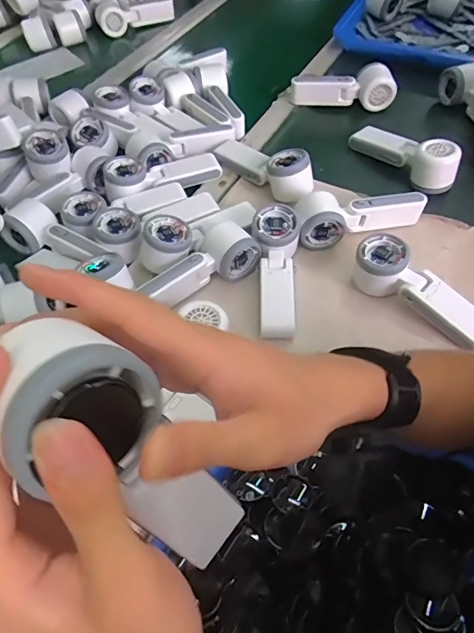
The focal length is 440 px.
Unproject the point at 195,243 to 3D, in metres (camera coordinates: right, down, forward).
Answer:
(-0.053, -0.091, 0.553)

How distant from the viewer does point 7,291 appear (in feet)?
1.59

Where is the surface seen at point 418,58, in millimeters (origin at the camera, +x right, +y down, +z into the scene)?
(326, -463, 791)

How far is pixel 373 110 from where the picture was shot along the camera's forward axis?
2.400 feet

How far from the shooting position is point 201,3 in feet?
3.42

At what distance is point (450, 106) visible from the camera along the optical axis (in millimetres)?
727

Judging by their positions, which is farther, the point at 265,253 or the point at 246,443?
the point at 265,253

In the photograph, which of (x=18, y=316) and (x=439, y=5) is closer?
(x=18, y=316)

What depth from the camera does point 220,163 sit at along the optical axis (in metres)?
0.65

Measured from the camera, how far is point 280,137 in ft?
2.40

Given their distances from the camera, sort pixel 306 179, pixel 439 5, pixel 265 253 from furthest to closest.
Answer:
pixel 439 5 → pixel 306 179 → pixel 265 253

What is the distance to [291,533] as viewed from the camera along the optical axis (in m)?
0.37

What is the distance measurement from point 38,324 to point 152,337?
0.05 meters

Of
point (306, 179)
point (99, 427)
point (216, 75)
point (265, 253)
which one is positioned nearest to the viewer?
point (99, 427)

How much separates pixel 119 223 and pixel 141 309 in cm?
39.8

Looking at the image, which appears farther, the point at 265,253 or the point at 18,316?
the point at 265,253

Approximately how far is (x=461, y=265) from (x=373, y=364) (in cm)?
35.2

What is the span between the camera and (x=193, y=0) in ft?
3.47

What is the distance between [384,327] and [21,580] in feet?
1.43

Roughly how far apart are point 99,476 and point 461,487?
349mm

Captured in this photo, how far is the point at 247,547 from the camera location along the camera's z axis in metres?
0.37

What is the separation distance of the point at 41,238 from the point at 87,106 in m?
0.29

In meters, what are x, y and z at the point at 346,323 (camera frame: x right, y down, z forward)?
(0.127, 0.008, 0.508)
